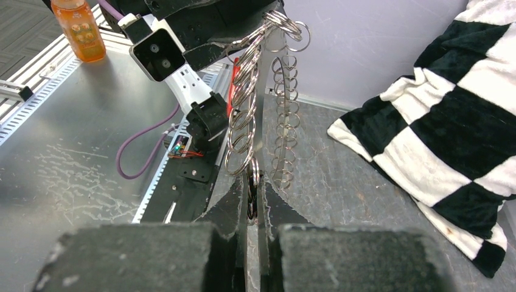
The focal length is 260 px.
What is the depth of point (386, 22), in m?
0.634
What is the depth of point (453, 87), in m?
0.515
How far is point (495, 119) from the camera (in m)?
0.469
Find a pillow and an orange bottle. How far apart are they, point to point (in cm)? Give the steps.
Pillow: pixel (432, 130), depth ~ 54.2 cm
Orange bottle: pixel (72, 11), depth ~ 62.9 cm
Offset in the image plane ~ 86.1 cm
Depth offset = 62.9 - 54.2 = 8.7 cm
Distance = sqrt(offset in the image plane**2 + depth offset**2) = sqrt(86.1**2 + 8.7**2) = 86.5 cm
